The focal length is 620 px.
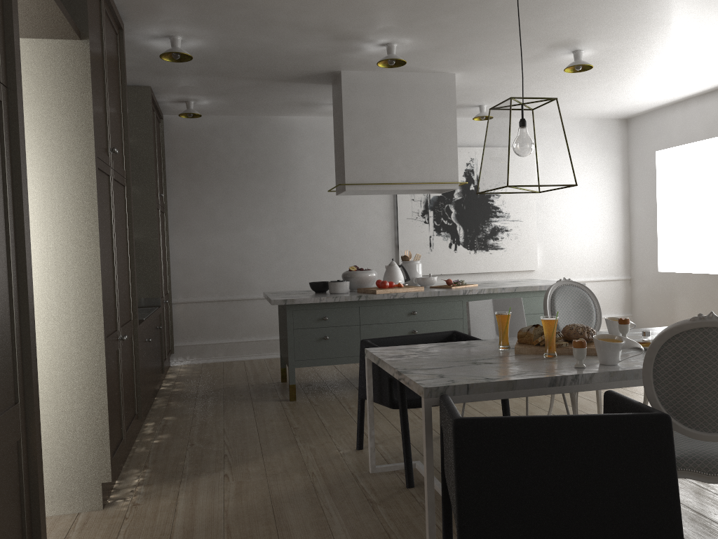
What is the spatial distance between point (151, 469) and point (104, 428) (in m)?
0.58

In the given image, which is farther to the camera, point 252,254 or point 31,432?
point 252,254

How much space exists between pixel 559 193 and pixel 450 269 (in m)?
1.52

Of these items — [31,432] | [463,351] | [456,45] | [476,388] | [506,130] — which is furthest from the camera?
[456,45]

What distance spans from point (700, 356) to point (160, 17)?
315cm

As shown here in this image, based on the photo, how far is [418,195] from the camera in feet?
21.0

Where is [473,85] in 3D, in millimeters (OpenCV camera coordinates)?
(958, -1538, 5197)

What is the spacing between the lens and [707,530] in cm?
221

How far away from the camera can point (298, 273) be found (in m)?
6.19

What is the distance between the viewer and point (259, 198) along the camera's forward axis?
6.09 metres

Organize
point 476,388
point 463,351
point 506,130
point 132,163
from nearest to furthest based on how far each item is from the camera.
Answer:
point 476,388, point 506,130, point 463,351, point 132,163

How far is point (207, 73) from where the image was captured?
180 inches

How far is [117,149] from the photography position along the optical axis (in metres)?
3.31

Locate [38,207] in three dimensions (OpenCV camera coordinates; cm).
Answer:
(-129, -25, 251)

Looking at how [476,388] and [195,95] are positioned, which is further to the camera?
[195,95]

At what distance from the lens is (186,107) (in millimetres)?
5389

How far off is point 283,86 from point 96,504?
11.5 ft

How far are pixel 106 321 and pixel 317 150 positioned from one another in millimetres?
3763

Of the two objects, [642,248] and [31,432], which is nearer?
[31,432]

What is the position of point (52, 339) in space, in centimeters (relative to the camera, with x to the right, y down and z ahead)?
(-125, 28, 253)

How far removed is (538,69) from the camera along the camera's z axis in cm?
478

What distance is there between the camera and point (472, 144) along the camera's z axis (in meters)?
6.55

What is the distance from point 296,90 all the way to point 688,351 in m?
4.04
